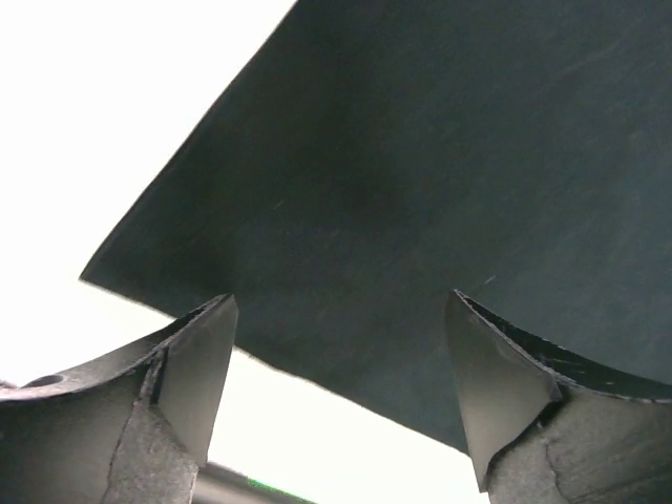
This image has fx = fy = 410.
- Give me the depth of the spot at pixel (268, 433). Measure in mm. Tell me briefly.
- Looks like 208 mm.
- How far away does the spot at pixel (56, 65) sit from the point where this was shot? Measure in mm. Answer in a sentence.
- The camera is 113 mm from the spot at pixel (56, 65).
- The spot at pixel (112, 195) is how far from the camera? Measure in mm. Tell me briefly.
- 133 mm.
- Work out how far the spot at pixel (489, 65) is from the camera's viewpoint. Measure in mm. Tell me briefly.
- Estimated at 147 mm.
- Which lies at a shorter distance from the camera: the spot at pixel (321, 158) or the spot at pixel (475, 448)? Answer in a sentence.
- The spot at pixel (475, 448) is nearer the lens.
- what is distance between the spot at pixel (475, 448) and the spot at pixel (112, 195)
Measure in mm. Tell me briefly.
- Somewhere around 137 mm.
